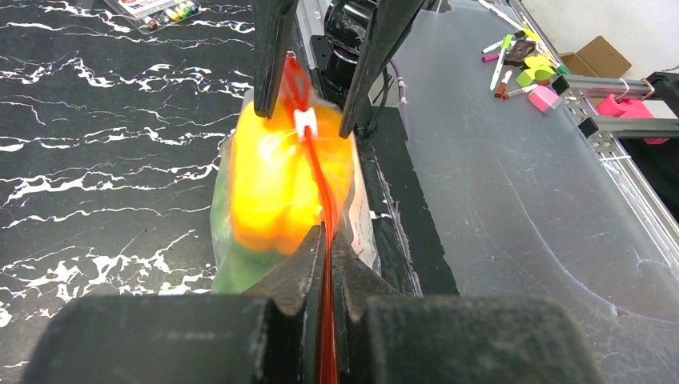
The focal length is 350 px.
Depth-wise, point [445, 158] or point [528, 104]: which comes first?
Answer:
Point [445, 158], by the look of it.
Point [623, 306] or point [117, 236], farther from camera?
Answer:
That would be point [623, 306].
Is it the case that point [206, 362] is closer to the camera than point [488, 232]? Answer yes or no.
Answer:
Yes
